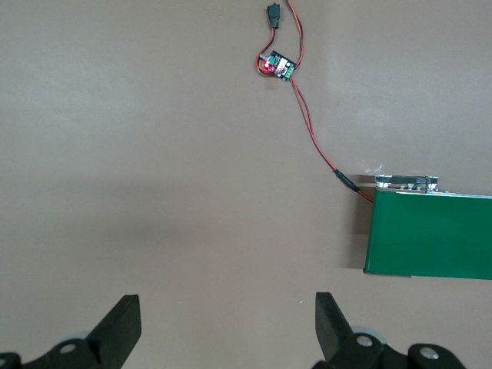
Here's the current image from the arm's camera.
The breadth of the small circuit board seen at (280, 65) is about 0.033 m.
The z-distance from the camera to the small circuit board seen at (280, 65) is 0.526 m.
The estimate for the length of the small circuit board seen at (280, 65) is 0.051 m.
